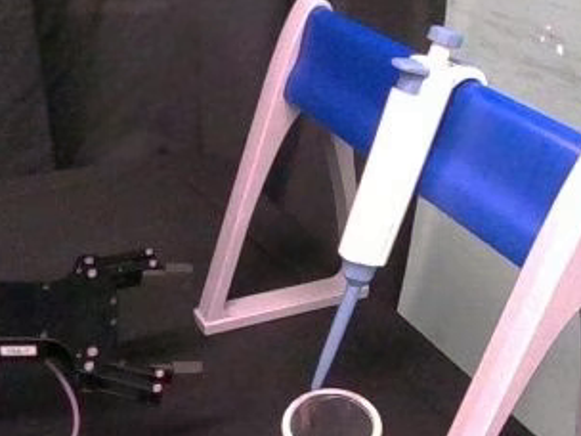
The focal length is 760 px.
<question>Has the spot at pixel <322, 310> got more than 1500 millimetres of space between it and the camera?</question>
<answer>no</answer>
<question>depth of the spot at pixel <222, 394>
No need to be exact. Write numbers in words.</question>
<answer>five hundred seventy-one millimetres</answer>
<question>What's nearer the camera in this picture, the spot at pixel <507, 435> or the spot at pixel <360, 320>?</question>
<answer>the spot at pixel <507, 435></answer>
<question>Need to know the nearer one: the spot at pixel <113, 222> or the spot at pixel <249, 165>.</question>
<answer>the spot at pixel <249, 165></answer>
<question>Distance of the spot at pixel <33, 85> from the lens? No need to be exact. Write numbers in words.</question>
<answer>eight hundred seventeen millimetres</answer>
